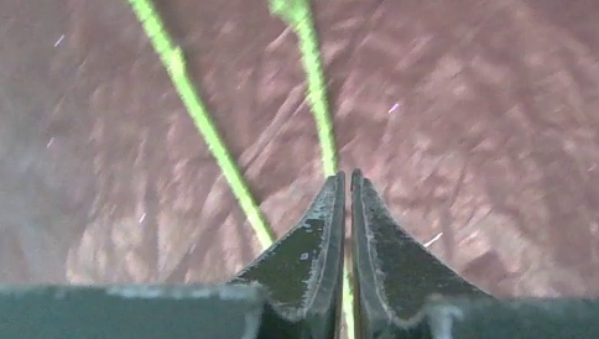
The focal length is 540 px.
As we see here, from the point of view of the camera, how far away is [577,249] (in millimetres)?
255

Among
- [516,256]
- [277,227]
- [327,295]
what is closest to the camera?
[327,295]

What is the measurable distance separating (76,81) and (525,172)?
26.2 cm

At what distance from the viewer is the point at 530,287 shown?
272 mm

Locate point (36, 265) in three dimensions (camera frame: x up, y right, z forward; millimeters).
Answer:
(-69, -191, 418)

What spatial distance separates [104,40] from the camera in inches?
12.19

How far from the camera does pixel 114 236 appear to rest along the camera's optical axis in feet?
1.233

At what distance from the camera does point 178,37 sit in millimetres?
290

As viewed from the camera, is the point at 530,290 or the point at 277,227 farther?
the point at 277,227

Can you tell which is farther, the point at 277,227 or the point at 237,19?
the point at 277,227

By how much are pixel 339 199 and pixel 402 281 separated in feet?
0.152

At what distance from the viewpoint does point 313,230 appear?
104mm

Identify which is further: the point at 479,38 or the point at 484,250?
the point at 484,250

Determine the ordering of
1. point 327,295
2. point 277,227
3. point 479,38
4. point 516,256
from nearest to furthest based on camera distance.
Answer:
point 327,295 → point 479,38 → point 516,256 → point 277,227

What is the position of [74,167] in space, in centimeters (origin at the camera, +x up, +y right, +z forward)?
(0.2, -14.4, 36.2)

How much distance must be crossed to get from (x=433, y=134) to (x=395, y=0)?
6.8cm

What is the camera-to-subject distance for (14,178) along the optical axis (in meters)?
0.389

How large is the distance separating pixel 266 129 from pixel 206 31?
6.1 centimetres

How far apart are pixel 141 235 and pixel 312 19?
193 millimetres

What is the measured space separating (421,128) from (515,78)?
0.167 ft

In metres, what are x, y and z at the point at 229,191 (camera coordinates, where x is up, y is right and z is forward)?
(-0.012, -0.040, 0.322)

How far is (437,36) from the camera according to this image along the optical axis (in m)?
0.237

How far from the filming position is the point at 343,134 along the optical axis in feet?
0.910
